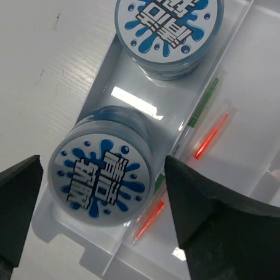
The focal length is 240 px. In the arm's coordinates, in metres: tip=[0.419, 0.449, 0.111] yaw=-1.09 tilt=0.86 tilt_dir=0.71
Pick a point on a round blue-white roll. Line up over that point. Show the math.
Round blue-white roll: pixel (101, 178)
Going straight down, the gripper lands at: (102, 161)
Error right in the image ~ 0.003 m
Error up in the image ~ -0.008 m
Image right, in the arm's axes = (cos(yaw), sin(yaw)) = (cos(-1.09), sin(-1.09)) = (0.462, -0.887)
Image up, in the arm's axes = (-sin(yaw), cos(yaw)) = (0.887, 0.462)
Move = error right * image right + error up * image up = 0.003 * (0.462, -0.887) + (-0.008) * (0.887, 0.462) = (-0.006, -0.006) m
Goal = tip + move = (0.419, 0.449) + (-0.006, -0.006) = (0.413, 0.443) m
Length of the move = sqrt((-0.006)**2 + (-0.006)**2) = 0.008 m
Lined up already (within 0.02 m)? 0.008 < 0.02, so yes
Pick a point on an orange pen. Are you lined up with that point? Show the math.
Orange pen: pixel (211, 136)
Going straight down, the gripper lands at: (102, 161)
Error right in the image ~ 0.073 m
Error up in the image ~ 0.013 m
Image right, in the arm's axes = (cos(yaw), sin(yaw)) = (cos(-1.09), sin(-1.09)) = (0.462, -0.887)
Image up, in the arm's axes = (-sin(yaw), cos(yaw)) = (0.887, 0.462)
Move = error right * image right + error up * image up = 0.073 * (0.462, -0.887) + 0.013 * (0.887, 0.462) = (0.045, -0.059) m
Goal = tip + move = (0.419, 0.449) + (0.045, -0.059) = (0.464, 0.390) m
Length of the move = sqrt(0.045**2 + (-0.059)**2) = 0.074 m
Lined up (within 0.02 m)? 0.074 >= 0.02, so no
